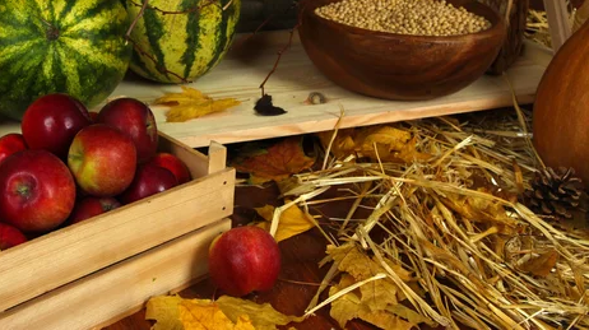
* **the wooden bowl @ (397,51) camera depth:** 5 ft.
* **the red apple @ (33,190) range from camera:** 4 ft.
